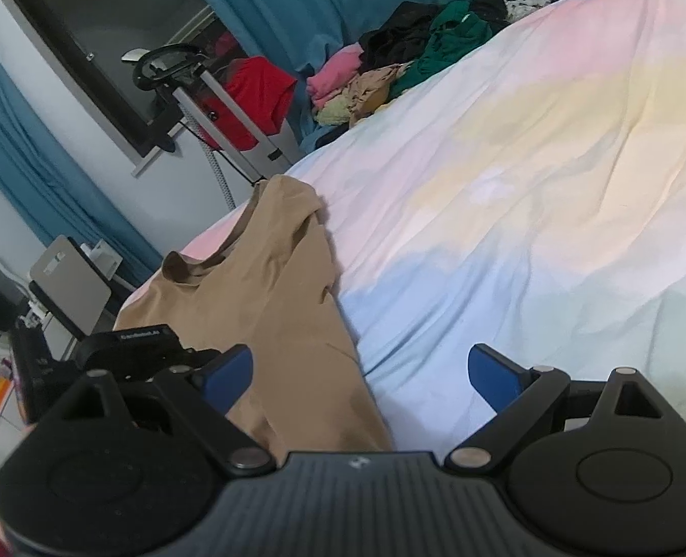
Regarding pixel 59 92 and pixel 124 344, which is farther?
pixel 59 92

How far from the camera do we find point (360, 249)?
0.335m

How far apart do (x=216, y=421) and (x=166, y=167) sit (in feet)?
6.155

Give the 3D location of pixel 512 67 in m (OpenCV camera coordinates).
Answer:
(0.207, -0.259, 0.379)

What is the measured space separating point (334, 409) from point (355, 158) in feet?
1.104

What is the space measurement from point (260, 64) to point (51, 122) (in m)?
1.294

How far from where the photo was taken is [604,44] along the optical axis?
0.301 meters

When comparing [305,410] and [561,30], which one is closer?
[305,410]

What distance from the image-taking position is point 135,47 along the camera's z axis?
1.373m

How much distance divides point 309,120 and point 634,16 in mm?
1182

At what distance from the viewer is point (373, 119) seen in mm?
515

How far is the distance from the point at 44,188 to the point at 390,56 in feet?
5.945

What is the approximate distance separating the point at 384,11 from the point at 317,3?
28.2 cm

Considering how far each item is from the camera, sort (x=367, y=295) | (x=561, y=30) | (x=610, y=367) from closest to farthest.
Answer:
(x=610, y=367), (x=367, y=295), (x=561, y=30)

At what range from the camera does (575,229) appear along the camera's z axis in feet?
0.696

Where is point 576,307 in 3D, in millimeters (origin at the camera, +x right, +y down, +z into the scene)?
(130, 18, 183)

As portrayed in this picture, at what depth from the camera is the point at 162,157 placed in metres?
1.618

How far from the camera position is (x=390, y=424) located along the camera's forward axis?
0.209m

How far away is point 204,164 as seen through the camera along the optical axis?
165.2 centimetres

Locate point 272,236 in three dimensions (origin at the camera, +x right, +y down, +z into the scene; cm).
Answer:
(-7.3, -4.4, 38.8)

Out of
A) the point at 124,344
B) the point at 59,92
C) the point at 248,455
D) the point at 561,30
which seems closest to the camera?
the point at 248,455

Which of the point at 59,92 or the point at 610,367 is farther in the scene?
the point at 59,92

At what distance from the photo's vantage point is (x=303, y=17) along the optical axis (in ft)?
4.029
